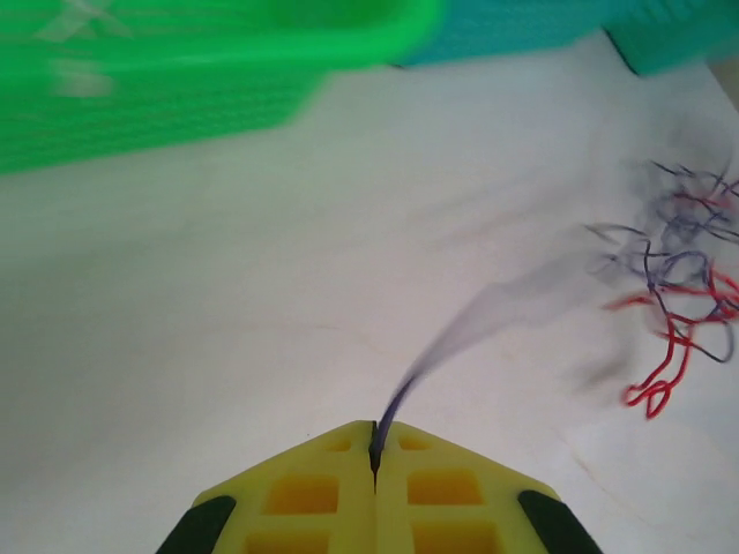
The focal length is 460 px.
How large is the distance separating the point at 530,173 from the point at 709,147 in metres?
0.25

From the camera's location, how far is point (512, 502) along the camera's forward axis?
0.201ft

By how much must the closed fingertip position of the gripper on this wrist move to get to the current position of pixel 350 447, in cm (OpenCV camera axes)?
(-0.5, -0.4, -1.3)

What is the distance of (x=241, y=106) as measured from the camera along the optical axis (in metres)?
0.19

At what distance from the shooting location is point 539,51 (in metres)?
0.36

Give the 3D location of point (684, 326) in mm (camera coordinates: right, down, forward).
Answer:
(229, 36, 328)

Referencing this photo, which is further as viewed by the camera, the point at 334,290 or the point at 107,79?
the point at 334,290

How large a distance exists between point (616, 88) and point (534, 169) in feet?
0.52

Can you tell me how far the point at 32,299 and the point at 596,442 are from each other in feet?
0.96

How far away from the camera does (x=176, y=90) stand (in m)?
0.16

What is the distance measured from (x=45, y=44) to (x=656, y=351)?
356mm

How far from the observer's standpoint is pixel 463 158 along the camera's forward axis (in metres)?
0.29

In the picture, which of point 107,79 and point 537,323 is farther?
point 537,323

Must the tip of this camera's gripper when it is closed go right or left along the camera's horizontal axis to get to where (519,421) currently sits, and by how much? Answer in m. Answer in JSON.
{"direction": "right", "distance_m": 0.080}

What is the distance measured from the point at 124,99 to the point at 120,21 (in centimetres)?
10.4

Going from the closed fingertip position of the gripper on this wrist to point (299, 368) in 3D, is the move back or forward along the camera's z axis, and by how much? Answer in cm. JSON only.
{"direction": "forward", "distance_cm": 11.5}

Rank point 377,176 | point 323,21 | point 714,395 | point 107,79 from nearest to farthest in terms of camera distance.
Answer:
point 107,79 → point 323,21 → point 377,176 → point 714,395

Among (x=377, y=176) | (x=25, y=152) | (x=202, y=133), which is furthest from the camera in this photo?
(x=377, y=176)

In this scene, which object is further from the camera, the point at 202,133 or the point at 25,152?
the point at 202,133

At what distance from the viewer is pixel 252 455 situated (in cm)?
18.9

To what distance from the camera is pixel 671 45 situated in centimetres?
37.6

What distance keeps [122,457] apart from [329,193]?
0.15 meters

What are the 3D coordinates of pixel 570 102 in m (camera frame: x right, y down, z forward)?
(0.162, -0.140, 0.363)

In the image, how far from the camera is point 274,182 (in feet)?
0.77

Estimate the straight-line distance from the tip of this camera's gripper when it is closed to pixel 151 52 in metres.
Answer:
0.12

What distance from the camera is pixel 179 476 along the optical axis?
17.6 centimetres

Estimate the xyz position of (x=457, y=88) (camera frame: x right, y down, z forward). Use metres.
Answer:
(0.061, -0.131, 0.314)
